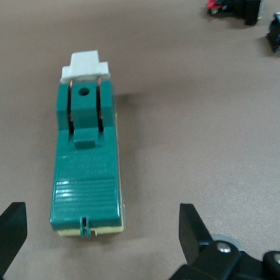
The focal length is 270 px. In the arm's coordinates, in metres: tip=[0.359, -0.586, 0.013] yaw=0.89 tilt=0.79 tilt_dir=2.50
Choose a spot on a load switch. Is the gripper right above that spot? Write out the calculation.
Load switch: at (86, 156)
Going straight down, the gripper lands at: (102, 218)
Gap right in the picture: about -0.012 m
Gap up in the picture: about 0.042 m
Picture right, in the arm's axes = (cos(yaw), sin(yaw)) = (cos(0.89), sin(0.89)) = (0.629, 0.777)
Picture up, in the arm's axes = (-sin(yaw), cos(yaw)) = (-0.777, 0.629)
Move = gap right * picture right + gap up * picture up = -0.012 * (0.629, 0.777) + 0.042 * (-0.777, 0.629) = (-0.040, 0.017) m
Goal = tip + move = (0.359, -0.586) + (-0.040, 0.017) = (0.319, -0.569) m
Distance to move = sqrt((-0.040)^2 + 0.017^2) = 0.043 m
Lined up (within 0.02 m)? 0.043 >= 0.02, so no
